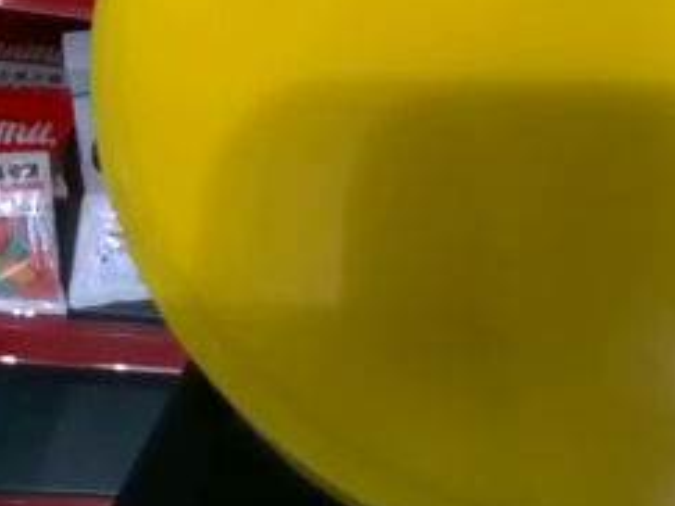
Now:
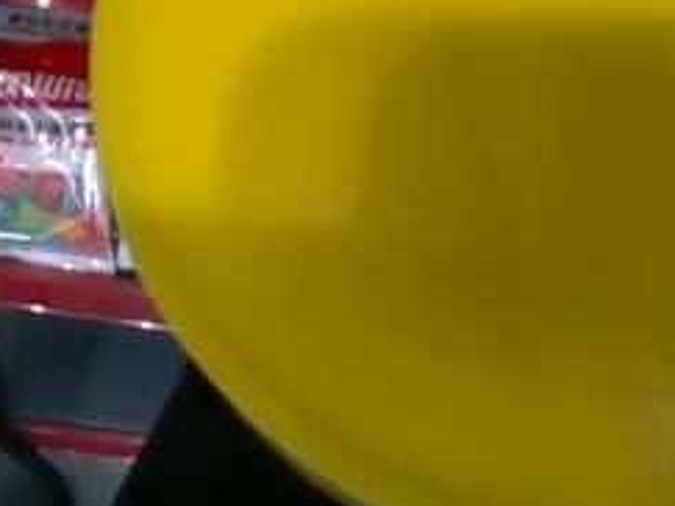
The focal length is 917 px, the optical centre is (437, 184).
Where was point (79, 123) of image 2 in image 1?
[20, 166]
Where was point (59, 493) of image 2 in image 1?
out of view
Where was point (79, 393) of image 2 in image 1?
[41, 459]
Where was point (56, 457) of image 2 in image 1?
out of view
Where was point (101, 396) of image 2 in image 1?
[65, 460]
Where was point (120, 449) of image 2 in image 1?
out of view
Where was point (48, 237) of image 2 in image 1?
out of view
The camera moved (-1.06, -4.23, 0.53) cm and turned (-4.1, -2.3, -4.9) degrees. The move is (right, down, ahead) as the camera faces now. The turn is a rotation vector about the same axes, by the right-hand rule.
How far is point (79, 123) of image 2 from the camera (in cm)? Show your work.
In image 1: (20, 166)
Lens distortion: small
Without the rotation = (20, 166) rotated by (4.1, 2.3, 4.9) degrees = (67, 67)
Parallax in y = 67 - 123 = -56 px
Pixels from centre = 67 - 184 = -117 px
Depth = (focal length · move down - pixels from centre · move ahead) / parallax = (917 · (-4.23) - (-117) · 0.53) / (-56) = (-3878.91 - (-62.01)) / (-56) = -3816.9 / (-56) = 68.2 cm
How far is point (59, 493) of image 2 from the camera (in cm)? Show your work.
In image 1: out of view, so can't triangulate
Depth by eye ≈ 103.1 cm
